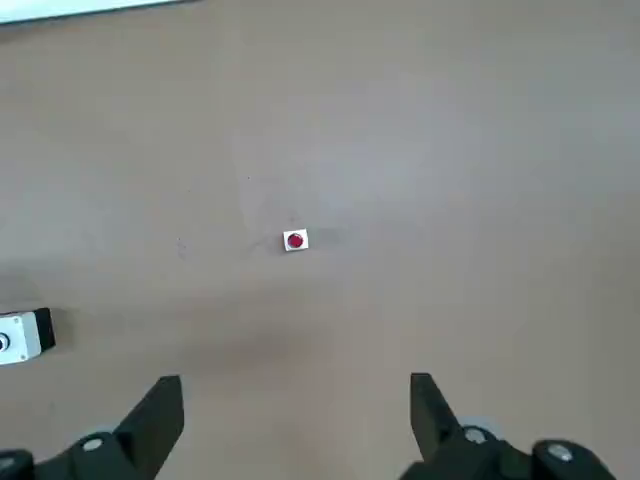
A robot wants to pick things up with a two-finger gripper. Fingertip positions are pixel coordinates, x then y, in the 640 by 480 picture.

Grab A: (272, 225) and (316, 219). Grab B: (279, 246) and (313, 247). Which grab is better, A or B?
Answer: B

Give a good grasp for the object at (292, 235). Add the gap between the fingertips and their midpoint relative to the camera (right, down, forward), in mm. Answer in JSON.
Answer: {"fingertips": [[295, 224], [297, 254]], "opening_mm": 49, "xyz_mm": [-40, -4, 631]}

